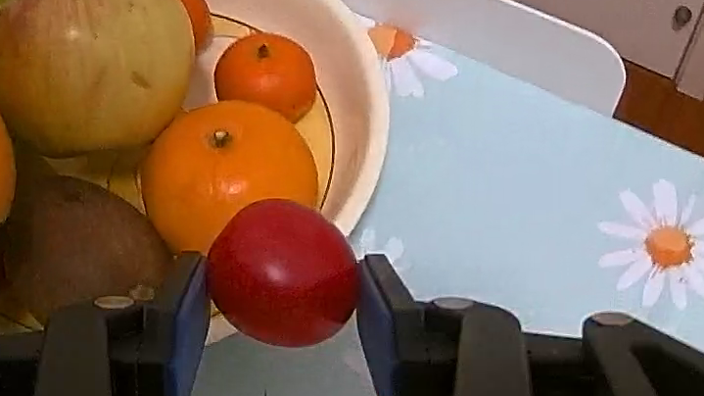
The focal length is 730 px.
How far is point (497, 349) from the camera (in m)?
0.084
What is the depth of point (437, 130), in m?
0.285
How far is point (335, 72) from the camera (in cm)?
28.0
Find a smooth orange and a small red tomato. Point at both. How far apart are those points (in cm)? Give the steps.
Smooth orange: pixel (264, 68), depth: about 26.9 cm
Small red tomato: pixel (280, 267), depth: about 13.4 cm
Offset in the image plane: about 4.3 cm
Depth offset = 26.9 - 13.4 = 13.5 cm
Straight-line distance = sqrt(offset in the image plane^2 + depth offset^2) = sqrt(4.3^2 + 13.5^2) = 14.2 cm
